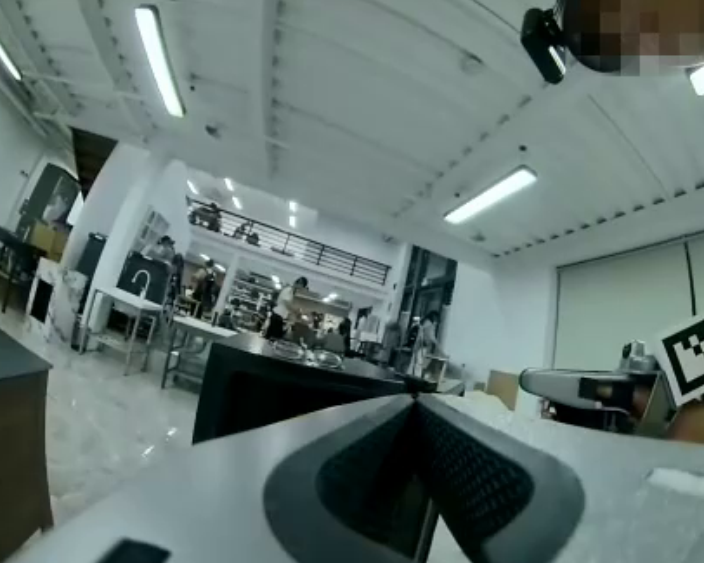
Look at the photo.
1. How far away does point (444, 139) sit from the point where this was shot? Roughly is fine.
Roughly 201 centimeters from the viewpoint.
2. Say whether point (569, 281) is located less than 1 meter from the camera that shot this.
No.
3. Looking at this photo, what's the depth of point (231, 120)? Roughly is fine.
About 255 centimeters from the camera.
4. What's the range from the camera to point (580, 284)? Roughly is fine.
257 centimeters, roughly.
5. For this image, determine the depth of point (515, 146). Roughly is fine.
Looks like 174 centimeters.
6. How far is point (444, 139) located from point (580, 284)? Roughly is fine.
That's roughly 259 centimeters.
